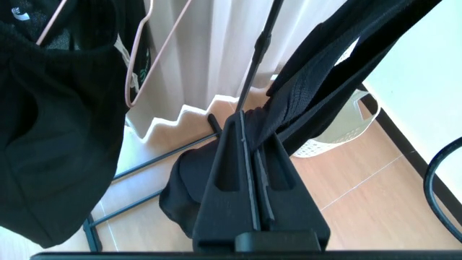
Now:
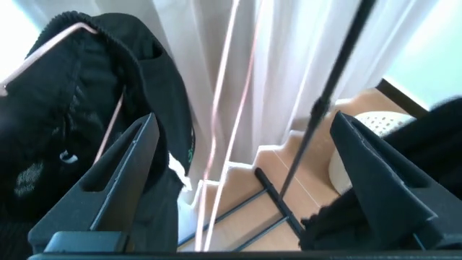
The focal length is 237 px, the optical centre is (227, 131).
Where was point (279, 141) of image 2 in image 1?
[235, 93]
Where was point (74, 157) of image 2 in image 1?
[26, 15]
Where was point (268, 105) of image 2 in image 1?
[227, 51]
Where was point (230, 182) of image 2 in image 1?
[183, 125]
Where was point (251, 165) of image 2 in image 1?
[205, 111]
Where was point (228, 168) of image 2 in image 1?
[183, 111]
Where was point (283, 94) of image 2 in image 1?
[242, 42]
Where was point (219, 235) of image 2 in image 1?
[166, 169]
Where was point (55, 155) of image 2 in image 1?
[6, 6]
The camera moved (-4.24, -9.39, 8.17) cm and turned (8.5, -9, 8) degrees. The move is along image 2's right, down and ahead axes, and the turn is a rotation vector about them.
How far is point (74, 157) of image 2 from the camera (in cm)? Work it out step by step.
Match in image 1: (26, 15)
Lens distortion: small
Without the rotation = (26, 15) rotated by (-8.5, 9, -8) degrees = (81, 87)
Shift in y = 87 − 157 = -70 px
Pixels from centre = 87 − 131 = -44 px
Depth = (focal length × move down − pixels from centre × move ahead) ÷ shift = (237 × (-9.39) − (-44) × 8.17) ÷ (-70) = (-2225.43 − (-359.48)) ÷ (-70) = -1865.95 ÷ (-70) = 26.7 cm
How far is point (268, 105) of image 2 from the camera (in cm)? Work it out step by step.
Match in image 1: (227, 51)
Lens distortion: small
Without the rotation = (227, 51) rotated by (-8.5, 9, -8) degrees = (255, 86)
Shift in y = 86 − 105 = -19 px
Pixels from centre = 86 − 131 = -45 px
Depth = (focal length × move down − pixels from centre × move ahead) ÷ shift = (237 × (-9.39) − (-45) × 8.17) ÷ (-19) = (-2225.43 − (-367.65)) ÷ (-19) = -1857.78 ÷ (-19) = 97.8 cm
